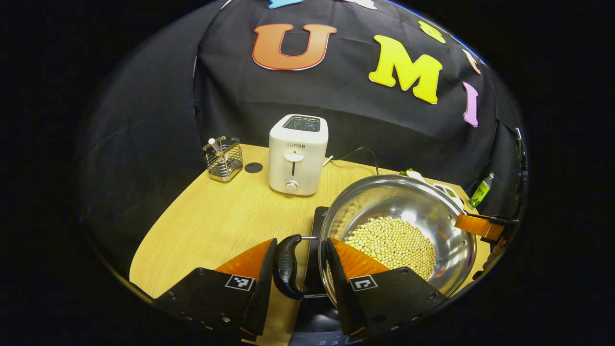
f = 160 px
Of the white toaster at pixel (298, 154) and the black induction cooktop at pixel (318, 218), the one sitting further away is the white toaster.
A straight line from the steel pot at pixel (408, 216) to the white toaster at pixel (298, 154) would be 249 mm long.
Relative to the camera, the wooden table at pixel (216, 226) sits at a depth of 243 mm.
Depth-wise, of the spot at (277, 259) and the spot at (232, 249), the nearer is the spot at (277, 259).
